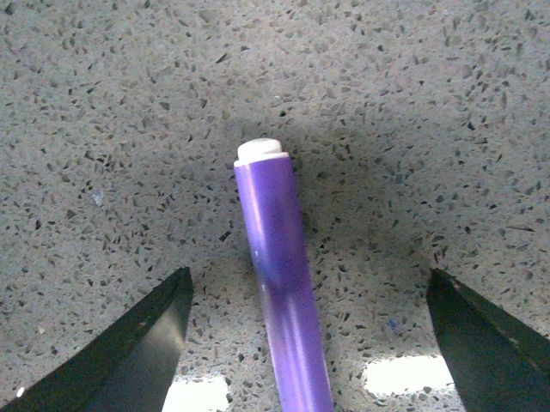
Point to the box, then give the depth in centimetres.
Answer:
I can't tell, because I don't see any box.
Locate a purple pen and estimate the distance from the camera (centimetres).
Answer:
column 284, row 293, 9.3 cm
